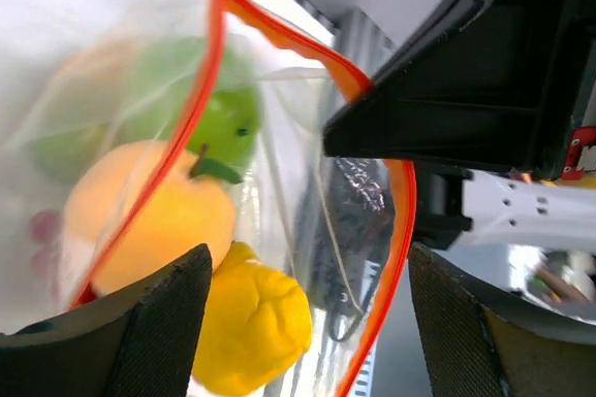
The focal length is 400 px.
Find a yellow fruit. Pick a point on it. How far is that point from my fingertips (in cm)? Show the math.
Where the fingertips would meet: pixel (308, 252), depth ≈ 14.9 cm
Yellow fruit: pixel (255, 332), depth ≈ 19.0 cm
Forward = object depth - fingertip depth = 19.0 - 14.9 = 4.1 cm
Right of the fingertips ≈ -2.5 cm
Down from the fingertips ≈ 4.3 cm
Distance = √(forward² + right² + down²) = √(4.1² + (-2.5)² + 4.3²) = 6.4 cm
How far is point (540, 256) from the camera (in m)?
0.907
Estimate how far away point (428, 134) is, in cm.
15.2
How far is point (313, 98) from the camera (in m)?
0.474
